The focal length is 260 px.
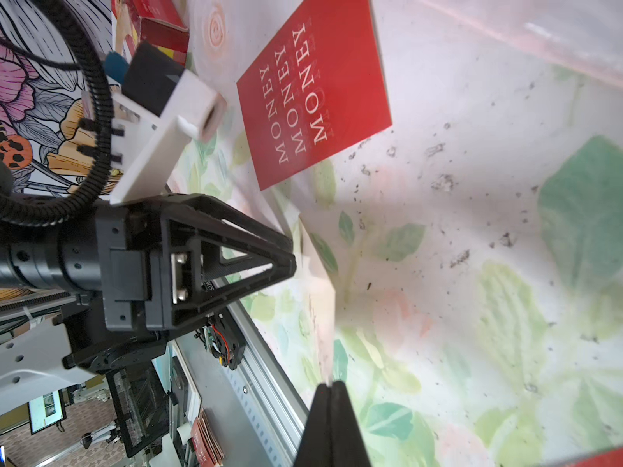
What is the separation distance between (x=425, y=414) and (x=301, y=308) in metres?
0.127

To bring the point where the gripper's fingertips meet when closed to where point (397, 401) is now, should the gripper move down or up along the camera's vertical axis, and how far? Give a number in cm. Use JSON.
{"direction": "down", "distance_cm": 6.0}

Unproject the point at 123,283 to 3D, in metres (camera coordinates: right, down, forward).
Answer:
(-0.104, 0.026, 0.152)

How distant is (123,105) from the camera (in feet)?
0.535

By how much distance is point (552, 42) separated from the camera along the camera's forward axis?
0.093 metres

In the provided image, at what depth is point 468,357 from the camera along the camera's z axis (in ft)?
0.454

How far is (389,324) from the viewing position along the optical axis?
175 mm

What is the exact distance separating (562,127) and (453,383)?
13.3cm

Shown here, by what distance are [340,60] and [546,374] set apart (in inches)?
7.64

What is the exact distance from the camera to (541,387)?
11.5cm

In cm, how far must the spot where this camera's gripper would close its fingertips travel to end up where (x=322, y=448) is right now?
3.1

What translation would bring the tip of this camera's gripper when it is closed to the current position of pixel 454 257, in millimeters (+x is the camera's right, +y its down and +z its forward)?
(70, -42, 43)

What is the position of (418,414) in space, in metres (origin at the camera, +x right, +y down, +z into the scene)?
(0.074, 0.116, 0.170)

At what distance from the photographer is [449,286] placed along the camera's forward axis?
0.458 feet

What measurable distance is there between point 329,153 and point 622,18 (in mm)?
139

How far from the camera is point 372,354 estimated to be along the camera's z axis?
0.192 meters

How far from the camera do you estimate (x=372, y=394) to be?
0.656 feet

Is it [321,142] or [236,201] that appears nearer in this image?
[321,142]

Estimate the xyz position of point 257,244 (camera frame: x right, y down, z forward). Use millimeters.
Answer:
(-36, 7, 178)

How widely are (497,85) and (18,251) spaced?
10.46 inches

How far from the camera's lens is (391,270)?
6.54 inches

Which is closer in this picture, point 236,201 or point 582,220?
point 582,220

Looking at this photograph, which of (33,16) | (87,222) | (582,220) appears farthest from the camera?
(33,16)

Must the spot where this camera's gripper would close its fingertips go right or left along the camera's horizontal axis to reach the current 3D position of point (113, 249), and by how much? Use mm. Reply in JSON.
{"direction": "left", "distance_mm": 114}

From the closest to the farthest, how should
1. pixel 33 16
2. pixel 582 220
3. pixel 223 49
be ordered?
pixel 582 220 → pixel 223 49 → pixel 33 16

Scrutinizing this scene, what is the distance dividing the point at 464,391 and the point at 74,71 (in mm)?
591

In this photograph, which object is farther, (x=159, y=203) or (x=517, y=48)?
(x=159, y=203)
